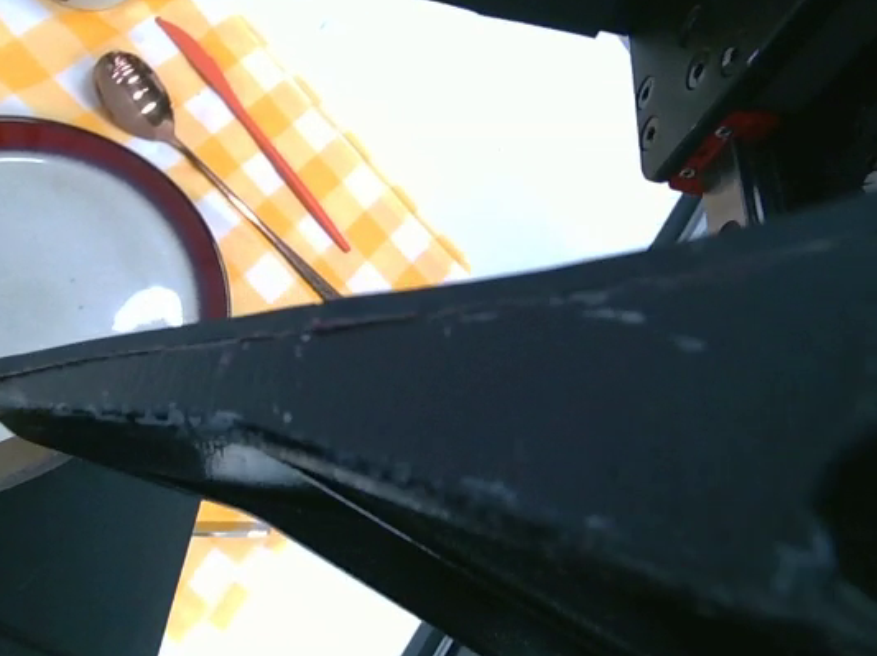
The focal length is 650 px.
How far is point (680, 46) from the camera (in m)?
0.11
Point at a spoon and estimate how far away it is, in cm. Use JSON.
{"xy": [139, 104], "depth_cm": 37.2}
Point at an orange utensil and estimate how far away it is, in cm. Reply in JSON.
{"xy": [199, 60], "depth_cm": 40.9}
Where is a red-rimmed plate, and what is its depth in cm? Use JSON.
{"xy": [40, 237], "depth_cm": 34.4}
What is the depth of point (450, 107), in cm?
52.2
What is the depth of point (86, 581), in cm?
8.8
